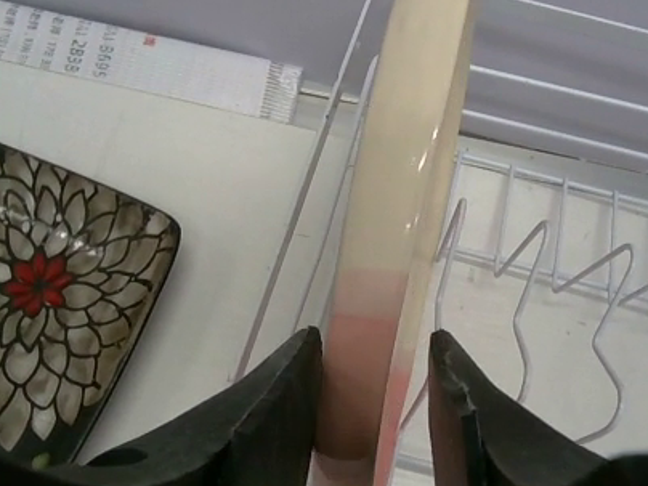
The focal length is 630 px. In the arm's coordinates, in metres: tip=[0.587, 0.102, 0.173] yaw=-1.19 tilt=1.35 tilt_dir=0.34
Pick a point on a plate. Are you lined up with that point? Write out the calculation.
Plate: pixel (26, 270)
Going straight down, the gripper lands at: (373, 345)
Gap right in the image ≈ -0.141 m
Gap up in the image ≈ 0.075 m
Image right, in the arm's axes = (cos(yaw), sin(yaw)) = (cos(-1.19), sin(-1.19)) = (0.372, -0.928)
Image up, in the arm's axes = (-sin(yaw), cos(yaw)) = (0.928, 0.372)
Move = gap right * image right + gap up * image up = -0.141 * (0.372, -0.928) + 0.075 * (0.928, 0.372) = (0.017, 0.159) m
Target = tip + move = (0.587, 0.102) + (0.017, 0.159) = (0.604, 0.261) m
Length of the move = sqrt(0.017^2 + 0.159^2) = 0.160 m
Lined up (within 0.02 m)? 0.160 >= 0.02, so no
